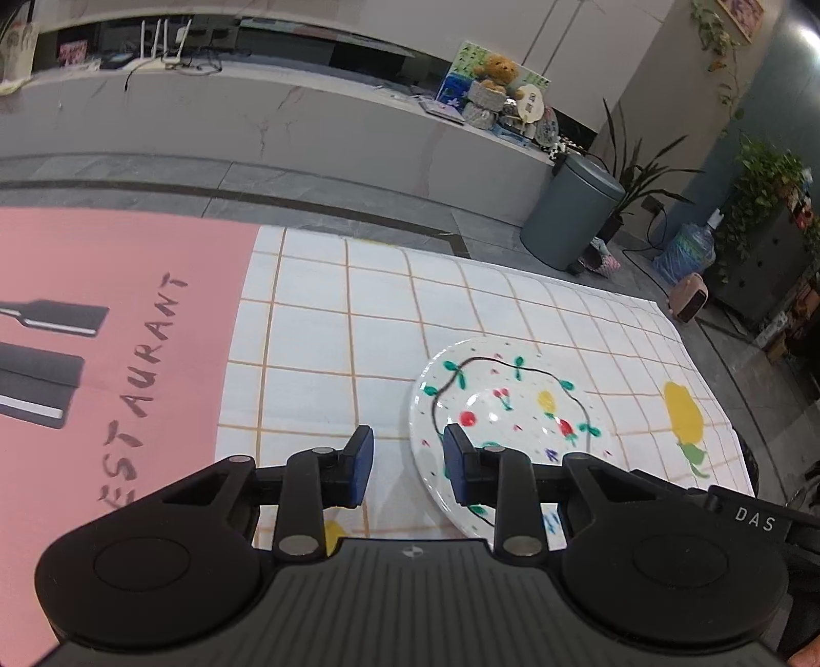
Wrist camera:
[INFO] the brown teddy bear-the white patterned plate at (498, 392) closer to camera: the white patterned plate
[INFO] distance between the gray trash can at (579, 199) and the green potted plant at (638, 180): 19.3 inches
